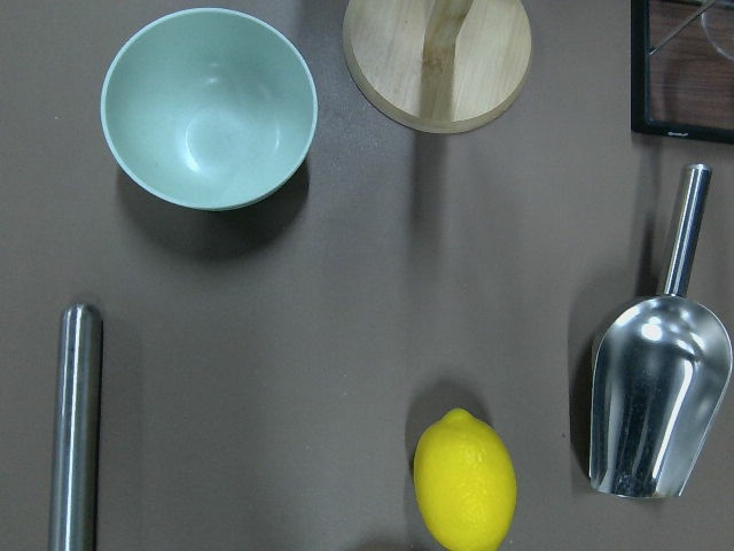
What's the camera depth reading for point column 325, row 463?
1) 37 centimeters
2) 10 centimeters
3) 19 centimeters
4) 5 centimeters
1
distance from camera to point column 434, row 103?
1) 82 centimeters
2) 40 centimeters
2
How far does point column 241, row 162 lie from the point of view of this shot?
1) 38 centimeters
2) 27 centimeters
1
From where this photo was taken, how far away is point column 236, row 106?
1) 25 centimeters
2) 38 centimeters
2
